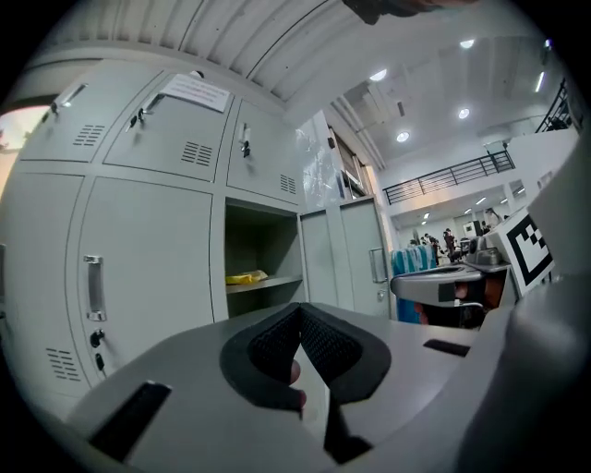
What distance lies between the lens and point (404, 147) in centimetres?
451.3

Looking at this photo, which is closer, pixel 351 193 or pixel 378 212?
pixel 378 212

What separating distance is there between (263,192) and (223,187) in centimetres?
11.6

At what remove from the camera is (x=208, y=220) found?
263 millimetres

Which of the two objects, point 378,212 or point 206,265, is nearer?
point 206,265

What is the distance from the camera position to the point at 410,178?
4.781m

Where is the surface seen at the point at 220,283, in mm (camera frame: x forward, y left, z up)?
(255, 155, -96)

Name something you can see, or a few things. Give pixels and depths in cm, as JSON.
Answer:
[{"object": "packet", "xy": [245, 276], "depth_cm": 33.1}]

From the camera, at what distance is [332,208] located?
411mm

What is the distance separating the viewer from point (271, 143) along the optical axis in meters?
0.448

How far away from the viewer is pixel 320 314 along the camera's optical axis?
86 mm

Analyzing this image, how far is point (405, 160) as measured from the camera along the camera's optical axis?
192.06 inches

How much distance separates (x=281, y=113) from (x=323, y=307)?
5.892 ft

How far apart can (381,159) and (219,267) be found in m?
7.187

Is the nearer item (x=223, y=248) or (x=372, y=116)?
(x=223, y=248)

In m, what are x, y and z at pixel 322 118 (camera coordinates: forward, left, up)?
(2.338, -0.536, 2.408)

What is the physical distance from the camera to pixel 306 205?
508 mm

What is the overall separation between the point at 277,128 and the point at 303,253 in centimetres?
51.1
